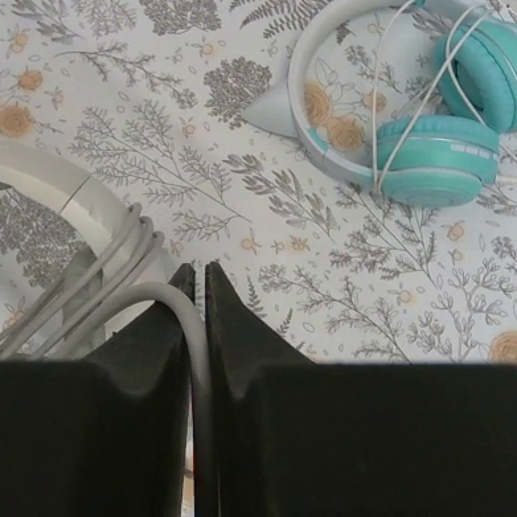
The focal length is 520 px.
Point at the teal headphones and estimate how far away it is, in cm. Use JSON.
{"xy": [437, 160], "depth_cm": 35.6}
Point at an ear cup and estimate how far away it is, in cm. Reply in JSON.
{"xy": [501, 50], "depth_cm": 36.0}
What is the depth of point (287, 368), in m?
0.034
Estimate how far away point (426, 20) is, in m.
0.446
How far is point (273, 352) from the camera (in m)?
0.083
